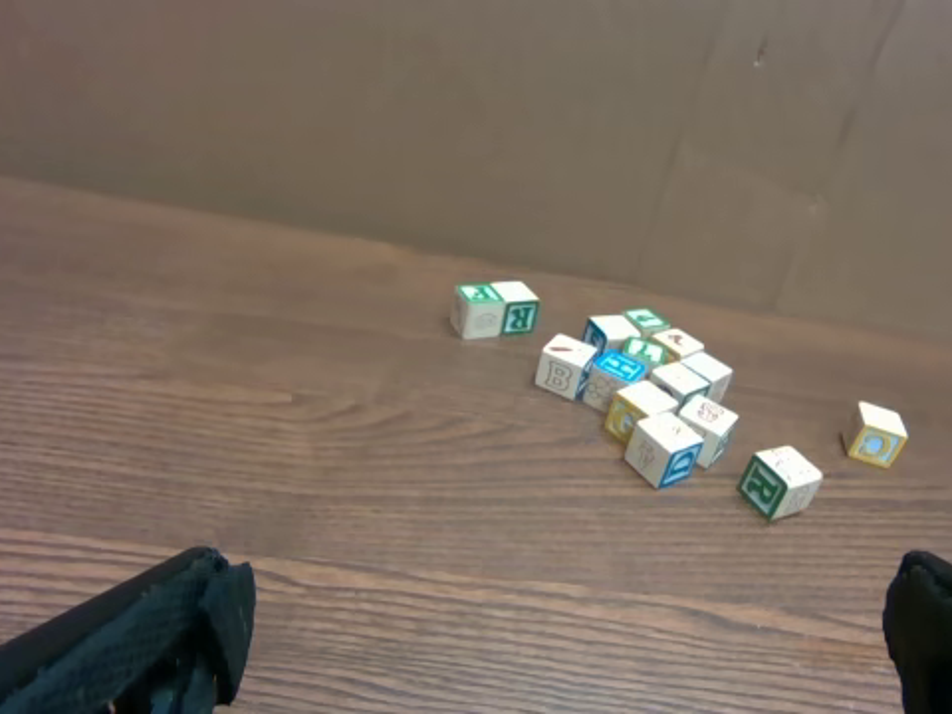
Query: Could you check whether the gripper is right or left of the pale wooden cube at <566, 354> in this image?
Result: left
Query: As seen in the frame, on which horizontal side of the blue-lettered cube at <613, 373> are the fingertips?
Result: left
